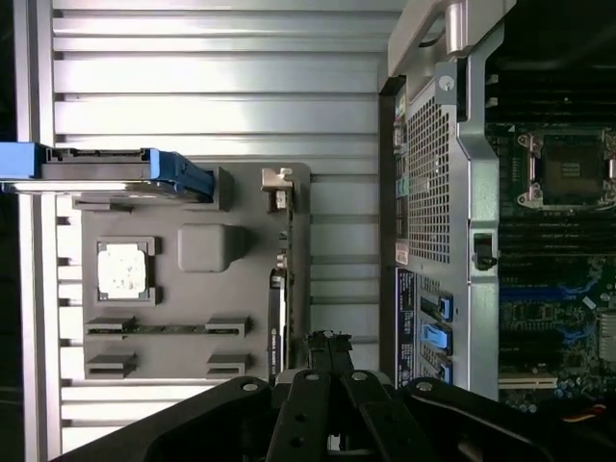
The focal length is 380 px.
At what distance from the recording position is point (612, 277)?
1.173ft

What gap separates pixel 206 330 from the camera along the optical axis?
0.346 metres

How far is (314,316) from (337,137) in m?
0.178

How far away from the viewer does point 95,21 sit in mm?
367

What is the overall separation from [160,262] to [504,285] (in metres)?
0.328

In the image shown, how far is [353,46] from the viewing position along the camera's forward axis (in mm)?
369

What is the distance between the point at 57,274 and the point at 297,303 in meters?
0.239

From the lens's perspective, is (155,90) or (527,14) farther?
(155,90)

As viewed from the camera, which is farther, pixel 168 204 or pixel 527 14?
pixel 168 204

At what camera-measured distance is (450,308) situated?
8.85 inches

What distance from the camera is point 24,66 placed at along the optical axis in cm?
36.4

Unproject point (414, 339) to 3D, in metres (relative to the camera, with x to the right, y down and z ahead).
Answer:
(0.101, 0.098, 0.357)

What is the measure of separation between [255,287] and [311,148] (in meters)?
0.146

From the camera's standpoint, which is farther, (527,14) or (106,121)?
(106,121)

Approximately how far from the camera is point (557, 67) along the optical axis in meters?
0.346

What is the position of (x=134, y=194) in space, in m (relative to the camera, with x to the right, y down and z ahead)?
(-0.116, -0.028, 0.254)

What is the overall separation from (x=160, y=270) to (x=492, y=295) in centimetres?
29.0

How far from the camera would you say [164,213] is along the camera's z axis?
1.189 feet

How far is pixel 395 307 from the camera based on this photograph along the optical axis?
0.357 metres

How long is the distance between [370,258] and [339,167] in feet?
0.309

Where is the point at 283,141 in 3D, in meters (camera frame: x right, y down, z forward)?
(-0.023, -0.092, 0.371)
